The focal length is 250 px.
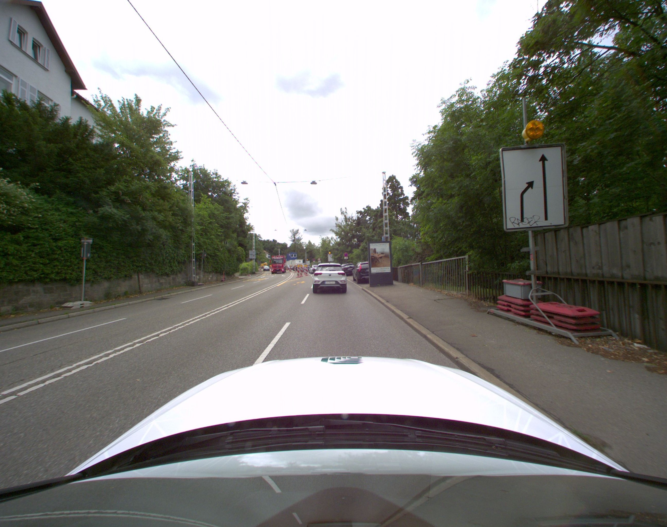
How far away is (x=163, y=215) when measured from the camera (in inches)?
571

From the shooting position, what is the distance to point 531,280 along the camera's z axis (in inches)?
218

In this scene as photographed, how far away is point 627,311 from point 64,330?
41.4 ft

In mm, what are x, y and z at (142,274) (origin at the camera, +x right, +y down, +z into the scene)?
(-11997, 746, 15315)

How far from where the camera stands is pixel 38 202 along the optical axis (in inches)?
380

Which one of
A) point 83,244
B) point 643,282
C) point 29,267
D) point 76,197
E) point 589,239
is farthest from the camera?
point 76,197

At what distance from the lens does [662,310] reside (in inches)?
137

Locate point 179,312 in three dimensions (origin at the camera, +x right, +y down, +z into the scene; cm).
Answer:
(-554, 173, 871)

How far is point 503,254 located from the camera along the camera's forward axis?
24.6 feet

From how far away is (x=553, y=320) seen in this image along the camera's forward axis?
4.43 meters

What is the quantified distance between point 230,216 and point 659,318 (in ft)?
95.7

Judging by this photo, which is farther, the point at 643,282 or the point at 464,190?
the point at 464,190

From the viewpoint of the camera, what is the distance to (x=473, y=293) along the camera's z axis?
8.12 m

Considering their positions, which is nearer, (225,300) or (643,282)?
(643,282)

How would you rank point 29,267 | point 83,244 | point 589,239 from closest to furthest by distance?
1. point 589,239
2. point 29,267
3. point 83,244

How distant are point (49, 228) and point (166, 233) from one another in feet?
19.2

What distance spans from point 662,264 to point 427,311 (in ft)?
13.7

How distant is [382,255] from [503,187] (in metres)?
9.93

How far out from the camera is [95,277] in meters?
12.1

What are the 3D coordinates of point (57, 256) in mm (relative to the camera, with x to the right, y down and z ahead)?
(-11352, -229, 10098)

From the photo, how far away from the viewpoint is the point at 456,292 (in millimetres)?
9029

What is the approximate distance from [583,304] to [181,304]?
42.7ft

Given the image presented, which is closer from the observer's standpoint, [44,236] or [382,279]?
[44,236]
